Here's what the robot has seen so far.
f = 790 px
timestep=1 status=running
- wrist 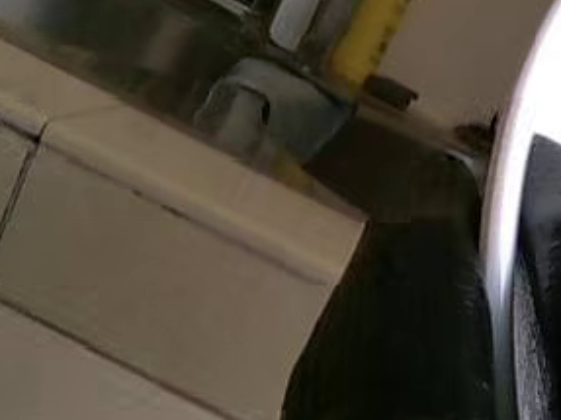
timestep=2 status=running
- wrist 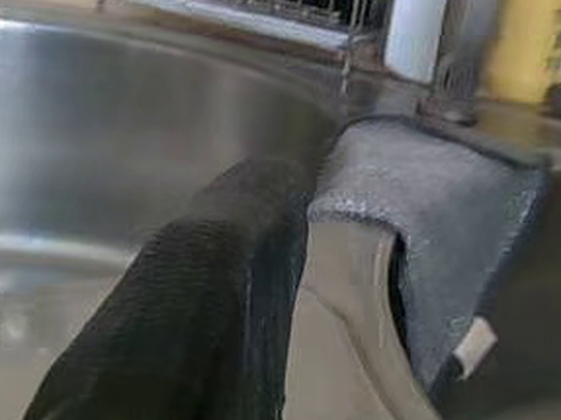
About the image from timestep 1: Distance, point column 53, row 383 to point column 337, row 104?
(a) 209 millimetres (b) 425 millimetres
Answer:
(b)
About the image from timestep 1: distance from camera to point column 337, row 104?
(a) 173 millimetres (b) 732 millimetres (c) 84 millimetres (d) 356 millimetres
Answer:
(b)
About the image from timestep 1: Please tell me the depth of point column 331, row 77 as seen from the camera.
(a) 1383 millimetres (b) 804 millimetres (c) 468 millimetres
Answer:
(b)
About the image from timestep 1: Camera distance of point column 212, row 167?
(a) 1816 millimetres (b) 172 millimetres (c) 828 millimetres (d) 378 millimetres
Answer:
(d)
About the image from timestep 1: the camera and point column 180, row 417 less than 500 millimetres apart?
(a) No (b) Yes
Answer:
(b)
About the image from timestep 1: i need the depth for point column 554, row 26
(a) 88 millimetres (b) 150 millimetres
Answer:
(a)
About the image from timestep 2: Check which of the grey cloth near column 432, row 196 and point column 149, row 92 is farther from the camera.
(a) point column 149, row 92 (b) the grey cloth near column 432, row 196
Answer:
(a)
